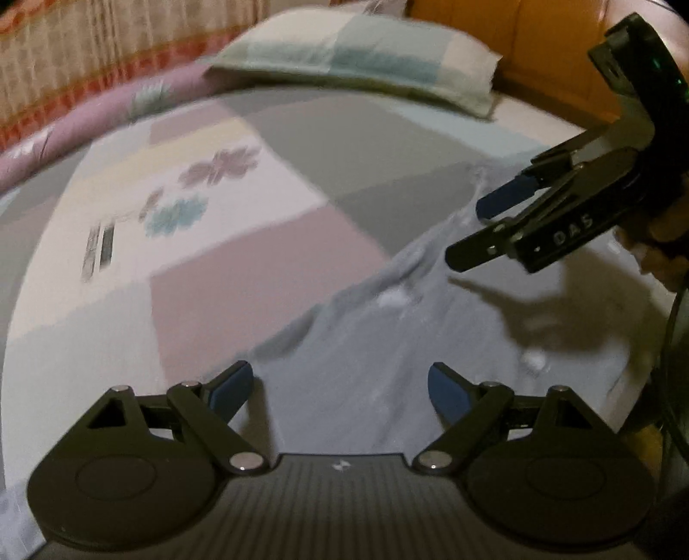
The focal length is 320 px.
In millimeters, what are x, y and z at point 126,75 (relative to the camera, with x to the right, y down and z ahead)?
(-1481, -1480, 1458)

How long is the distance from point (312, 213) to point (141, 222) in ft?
0.610

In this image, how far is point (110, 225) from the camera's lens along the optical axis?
287 millimetres

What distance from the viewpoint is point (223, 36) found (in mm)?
1661

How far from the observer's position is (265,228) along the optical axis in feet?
0.871

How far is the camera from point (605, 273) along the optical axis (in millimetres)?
216

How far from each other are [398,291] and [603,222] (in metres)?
0.130

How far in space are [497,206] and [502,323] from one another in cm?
10.9

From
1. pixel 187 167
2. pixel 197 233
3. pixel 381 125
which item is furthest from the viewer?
pixel 381 125

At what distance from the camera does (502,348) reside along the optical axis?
0.567 feet

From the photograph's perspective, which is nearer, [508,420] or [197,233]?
[508,420]

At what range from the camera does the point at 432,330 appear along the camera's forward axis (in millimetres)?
184

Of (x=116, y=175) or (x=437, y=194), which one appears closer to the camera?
(x=437, y=194)

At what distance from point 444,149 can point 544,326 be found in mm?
287

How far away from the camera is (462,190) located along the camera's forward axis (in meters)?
0.303

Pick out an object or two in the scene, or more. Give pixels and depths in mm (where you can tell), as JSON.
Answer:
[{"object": "wooden headboard", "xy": [538, 44]}, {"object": "blue-grey garment", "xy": [388, 344], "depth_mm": 176}, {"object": "checked pillow", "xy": [366, 60], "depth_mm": 544}, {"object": "patchwork sheet", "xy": [224, 240], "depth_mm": 257}]

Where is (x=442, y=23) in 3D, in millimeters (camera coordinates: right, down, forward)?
(344, -914, 774)

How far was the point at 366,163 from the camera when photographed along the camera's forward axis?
34.5 centimetres
